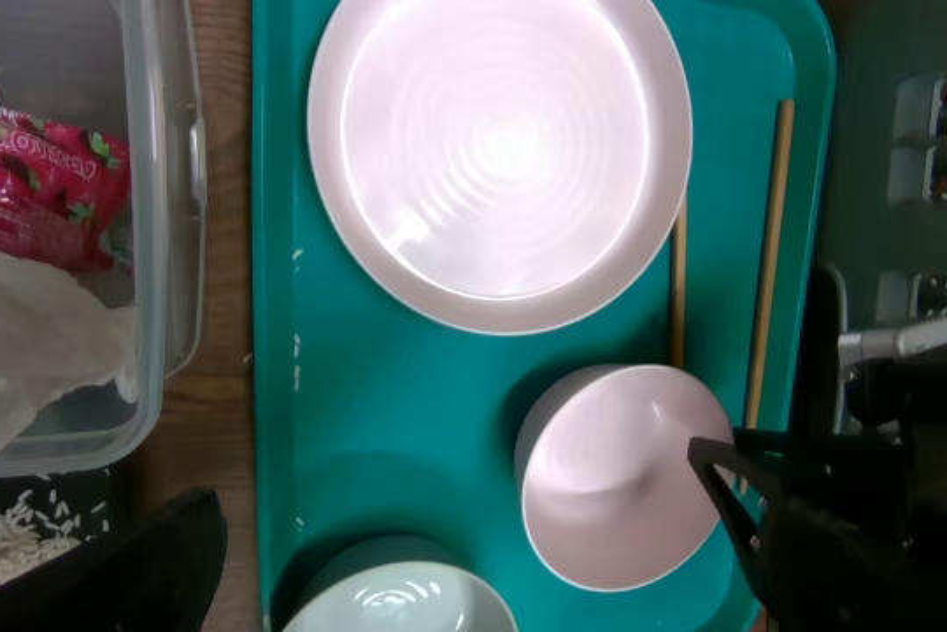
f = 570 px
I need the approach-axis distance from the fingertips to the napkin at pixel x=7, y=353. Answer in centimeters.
Still 6.3 centimeters.

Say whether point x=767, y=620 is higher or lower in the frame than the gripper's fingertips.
In the frame, point x=767, y=620 appears lower than the gripper's fingertips.

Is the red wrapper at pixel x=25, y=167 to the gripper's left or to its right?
Hmm, left.

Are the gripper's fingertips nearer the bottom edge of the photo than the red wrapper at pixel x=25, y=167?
Yes.

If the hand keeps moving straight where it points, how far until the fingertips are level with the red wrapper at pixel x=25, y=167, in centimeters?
The red wrapper at pixel x=25, y=167: 12.6 centimeters.

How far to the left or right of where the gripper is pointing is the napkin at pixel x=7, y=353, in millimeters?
134 millimeters left.

